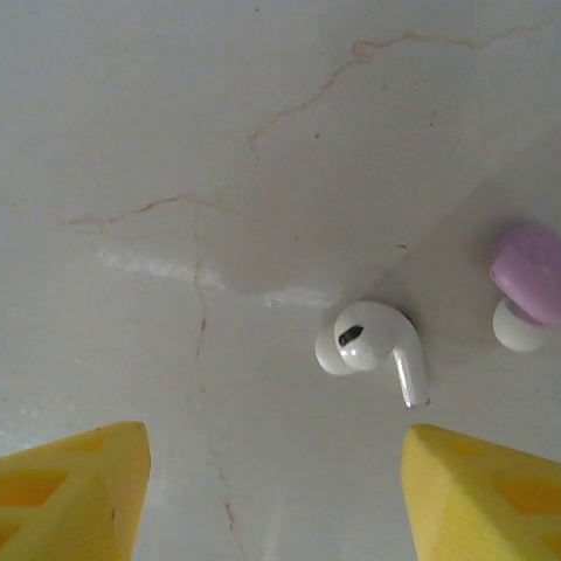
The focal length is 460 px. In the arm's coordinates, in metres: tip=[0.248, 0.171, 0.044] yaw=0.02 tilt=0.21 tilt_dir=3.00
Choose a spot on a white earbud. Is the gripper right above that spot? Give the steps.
White earbud: at (371, 333)
Going straight down, the gripper lands at: (299, 358)
Offset right in the image ≈ 0.017 m
Offset up in the image ≈ 0.011 m
Image right, in the arm's axes = (cos(yaw), sin(yaw)) = (cos(0.02), sin(0.02)) = (1.000, 0.020)
Image up, in the arm's axes = (-sin(yaw), cos(yaw)) = (-0.020, 1.000)
Move = offset right × image right + offset up × image up = 0.017 × (1.000, 0.020) + 0.011 × (-0.020, 1.000) = (0.017, 0.011) m
Target = tip + move = (0.248, 0.171) + (0.017, 0.011) = (0.265, 0.182) m
Length of the move = √(0.017² + 0.011²) = 0.02025 m
Lined up (within 0.02 m)? 0.02025 ≥ 0.02, so no
